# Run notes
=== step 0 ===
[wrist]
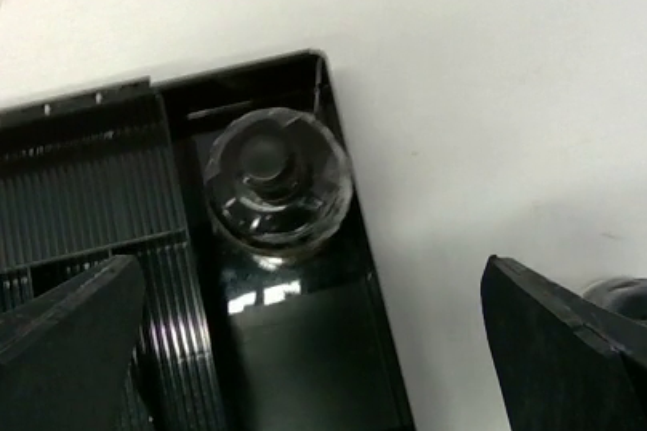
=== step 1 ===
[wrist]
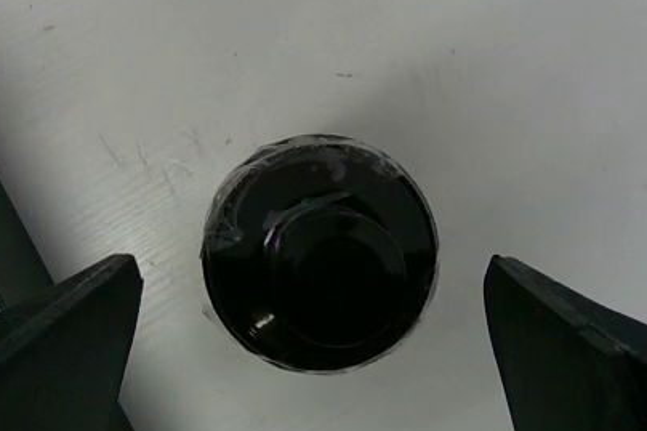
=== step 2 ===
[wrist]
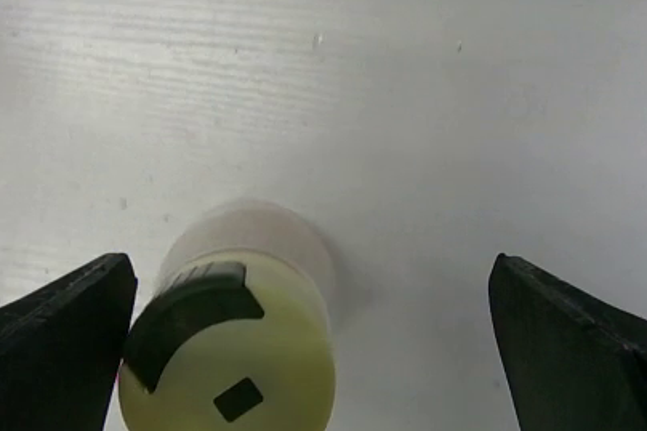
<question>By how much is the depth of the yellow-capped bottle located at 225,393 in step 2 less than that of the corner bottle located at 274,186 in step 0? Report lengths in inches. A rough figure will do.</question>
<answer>4 in</answer>
